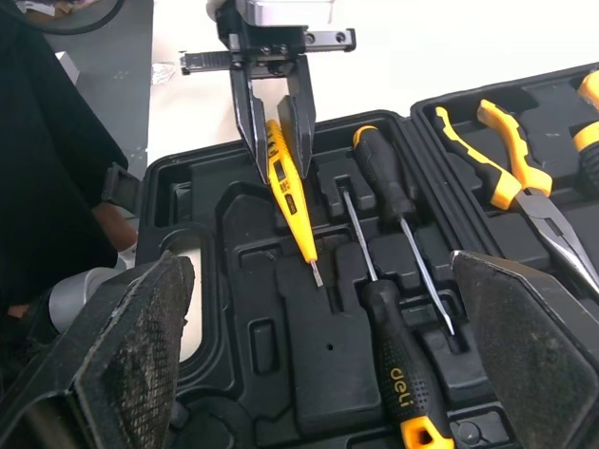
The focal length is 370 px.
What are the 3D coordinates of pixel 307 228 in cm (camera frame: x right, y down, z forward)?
(0.5, 0.2, 21.8)

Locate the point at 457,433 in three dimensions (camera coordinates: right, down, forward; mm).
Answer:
(70, 93, 163)

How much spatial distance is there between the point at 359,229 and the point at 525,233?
0.09m

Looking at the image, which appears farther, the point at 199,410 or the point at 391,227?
the point at 391,227

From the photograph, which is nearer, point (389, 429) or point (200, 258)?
point (389, 429)

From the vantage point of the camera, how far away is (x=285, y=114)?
258mm

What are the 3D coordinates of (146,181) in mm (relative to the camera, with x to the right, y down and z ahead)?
(-108, -30, 264)

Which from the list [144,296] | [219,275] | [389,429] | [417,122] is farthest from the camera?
[417,122]

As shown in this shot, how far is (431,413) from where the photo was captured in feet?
0.52

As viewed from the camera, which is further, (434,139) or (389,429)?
(434,139)

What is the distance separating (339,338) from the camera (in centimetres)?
18.9

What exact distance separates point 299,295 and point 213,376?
6.0 cm

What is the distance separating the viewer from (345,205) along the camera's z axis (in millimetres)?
241

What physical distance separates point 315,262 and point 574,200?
160mm

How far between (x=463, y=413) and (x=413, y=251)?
0.277 ft

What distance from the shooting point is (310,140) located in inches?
9.65

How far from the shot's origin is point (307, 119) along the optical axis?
0.800ft

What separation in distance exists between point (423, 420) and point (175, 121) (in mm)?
315

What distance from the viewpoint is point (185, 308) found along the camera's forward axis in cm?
9.6

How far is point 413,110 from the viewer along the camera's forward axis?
271 mm

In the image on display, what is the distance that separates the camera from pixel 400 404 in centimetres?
16.3

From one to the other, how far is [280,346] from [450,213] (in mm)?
122

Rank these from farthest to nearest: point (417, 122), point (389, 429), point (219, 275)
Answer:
1. point (417, 122)
2. point (219, 275)
3. point (389, 429)
